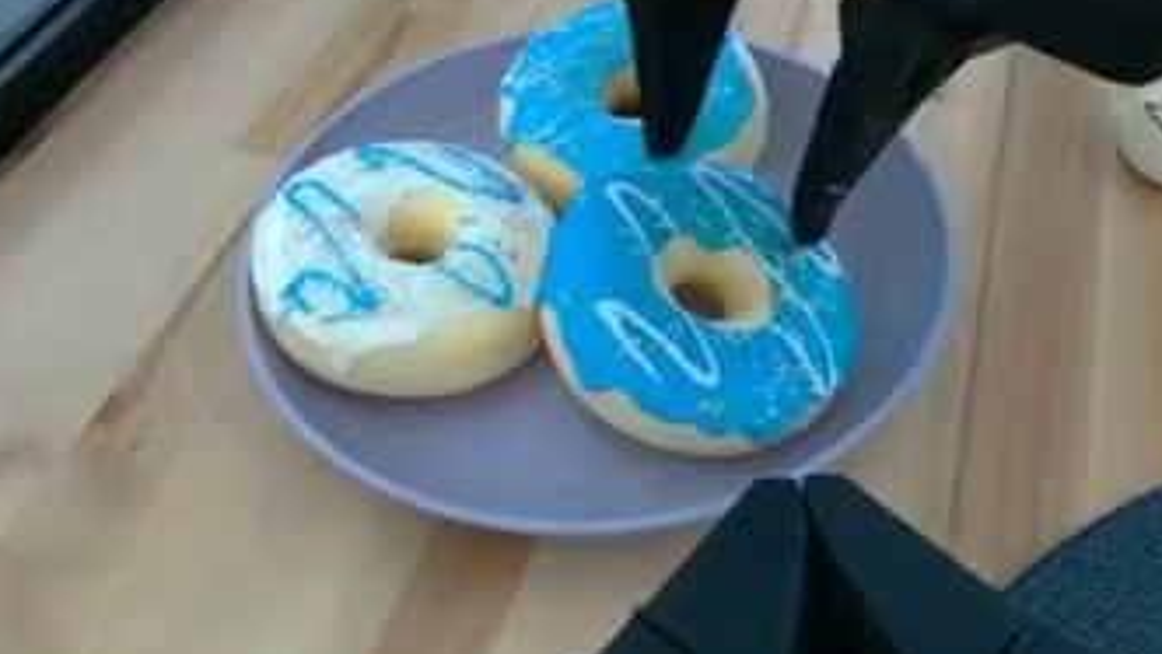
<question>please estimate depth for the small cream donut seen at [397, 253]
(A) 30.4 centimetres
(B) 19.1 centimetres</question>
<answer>(A)</answer>
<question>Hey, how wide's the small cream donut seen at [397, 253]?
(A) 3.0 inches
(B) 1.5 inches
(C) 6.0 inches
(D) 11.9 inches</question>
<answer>(A)</answer>
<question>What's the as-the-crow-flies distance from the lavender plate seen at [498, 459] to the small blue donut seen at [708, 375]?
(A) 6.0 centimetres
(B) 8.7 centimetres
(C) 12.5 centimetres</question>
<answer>(A)</answer>
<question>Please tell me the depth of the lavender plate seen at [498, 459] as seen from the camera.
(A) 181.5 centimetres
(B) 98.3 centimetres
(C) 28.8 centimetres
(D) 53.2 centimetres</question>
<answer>(C)</answer>
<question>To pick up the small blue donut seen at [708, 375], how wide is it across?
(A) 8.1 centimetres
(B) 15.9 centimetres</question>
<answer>(A)</answer>
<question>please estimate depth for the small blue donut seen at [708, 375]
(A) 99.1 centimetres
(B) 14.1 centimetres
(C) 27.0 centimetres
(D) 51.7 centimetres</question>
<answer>(C)</answer>
